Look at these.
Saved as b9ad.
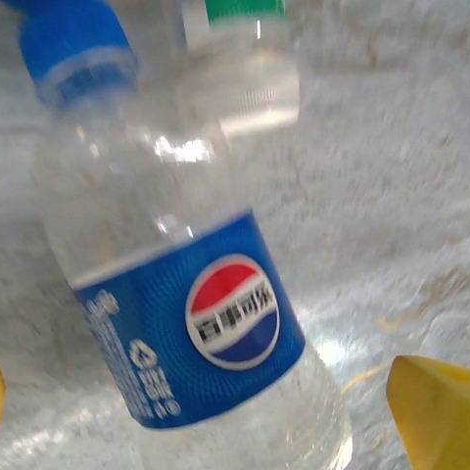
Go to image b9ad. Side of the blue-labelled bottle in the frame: left.
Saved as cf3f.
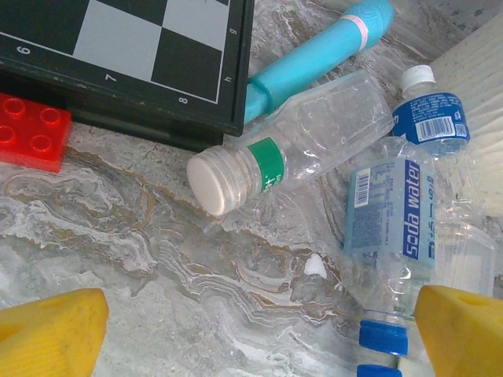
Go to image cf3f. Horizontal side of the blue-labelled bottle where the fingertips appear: left
